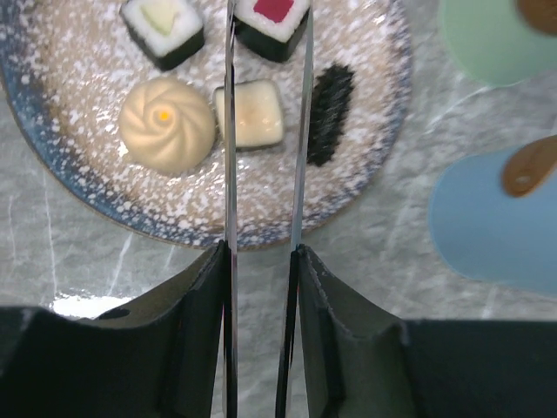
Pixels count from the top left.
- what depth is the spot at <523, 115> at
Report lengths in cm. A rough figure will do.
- Roughly 29 cm from the viewpoint.
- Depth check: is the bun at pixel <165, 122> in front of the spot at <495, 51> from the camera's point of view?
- yep
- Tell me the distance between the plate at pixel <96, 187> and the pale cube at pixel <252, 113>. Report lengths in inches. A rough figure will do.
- Just about 4 in.
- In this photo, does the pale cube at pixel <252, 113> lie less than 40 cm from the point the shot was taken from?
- yep
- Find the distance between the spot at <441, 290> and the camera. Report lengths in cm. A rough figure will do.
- Depth: 28 cm.
